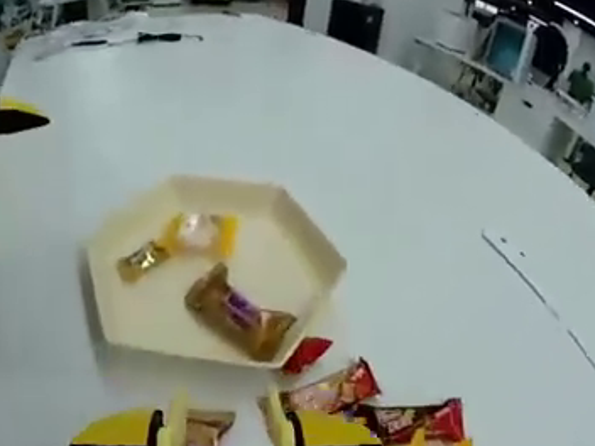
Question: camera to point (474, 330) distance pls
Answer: ~31 cm

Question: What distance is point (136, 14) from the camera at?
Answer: ~127 cm

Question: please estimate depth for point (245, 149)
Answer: ~48 cm

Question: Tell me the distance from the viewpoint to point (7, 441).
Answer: ~15 cm

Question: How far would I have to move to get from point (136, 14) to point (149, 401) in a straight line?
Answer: ~161 cm

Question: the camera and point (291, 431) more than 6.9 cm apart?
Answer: yes

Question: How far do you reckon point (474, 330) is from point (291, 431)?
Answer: ~29 cm

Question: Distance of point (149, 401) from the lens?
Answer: ~20 cm

